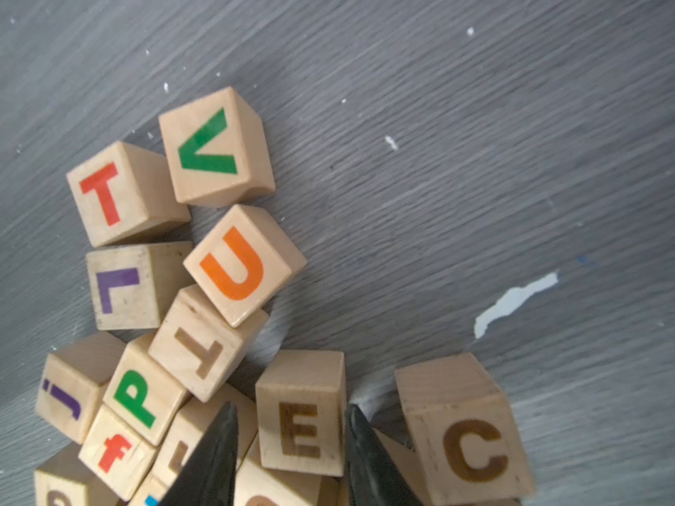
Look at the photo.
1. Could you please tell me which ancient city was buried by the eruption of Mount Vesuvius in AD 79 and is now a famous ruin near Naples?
Pompeii
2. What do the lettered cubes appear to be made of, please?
The lettered cubes appear to be made of light-coloured wood.
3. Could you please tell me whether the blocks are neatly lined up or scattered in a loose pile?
Scattered in a loose pile
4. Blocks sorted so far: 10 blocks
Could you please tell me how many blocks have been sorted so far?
10 blocks
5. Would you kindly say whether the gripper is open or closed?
The gripper is open, with a gap between its two dark fingers.
6. Can you estimate how far the grey tabletop seen at <480, 154> is from the crowded letter blocks seen at <137, 284>?
13.2 cm
7. How long would a straight line from pixel <586, 460> to pixel <190, 352> be?
14.9 cm
8. Does the gap between the lens and pixel <586, 460> exceed 8 cm?
yes
